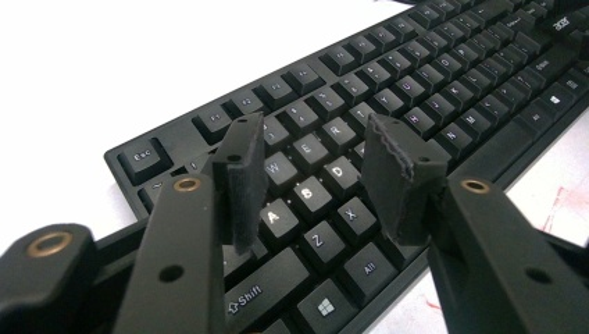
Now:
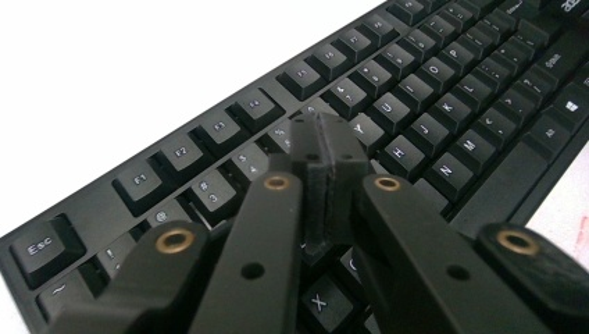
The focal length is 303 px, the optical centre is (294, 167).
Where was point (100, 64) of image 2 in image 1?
[172, 39]
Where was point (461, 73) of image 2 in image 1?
[467, 67]
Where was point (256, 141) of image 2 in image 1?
[304, 100]
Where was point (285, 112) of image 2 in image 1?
[326, 82]
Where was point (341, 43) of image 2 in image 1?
[371, 36]
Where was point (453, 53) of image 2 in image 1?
[461, 52]
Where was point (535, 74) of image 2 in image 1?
[527, 73]
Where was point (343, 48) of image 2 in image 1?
[373, 40]
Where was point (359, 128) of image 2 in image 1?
[384, 99]
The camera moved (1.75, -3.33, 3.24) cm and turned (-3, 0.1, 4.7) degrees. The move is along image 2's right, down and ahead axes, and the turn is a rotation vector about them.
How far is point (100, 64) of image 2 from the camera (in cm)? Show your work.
Same point in image 1: (172, 39)
Lens distortion: small
With the camera's turn undone = (172, 39) rotated by (3, -0.1, -4.7) degrees = (158, 31)
Disparity in x = 158 - 100 = 58 px
Pixels from centre = 158 - 294 = -136 px
Depth = (focal length · move right - pixels from centre · move ahead) / disparity = (303 · 1.75 - (-136) · 3.24) / 58 = (530.25 - (-440.64)) / 58 = 970.89 / 58 = 16.7 cm
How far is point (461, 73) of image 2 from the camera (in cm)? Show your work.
Same point in image 1: (467, 67)
Lens distortion: small
With the camera's turn undone = (467, 67) rotated by (3, -0.1, -4.7) degrees = (460, 35)
Disparity in y = 35 - 73 = -38 px
Pixels from centre = 35 - 167 = -132 px
Depth = (focal length · move down - pixels from centre · move ahead) / disparity = (303 · (-3.33) - (-132) · 3.24) / (-38) = (-1008.99 - (-427.68)) / (-38) = -581.31 / (-38) = 15.3 cm
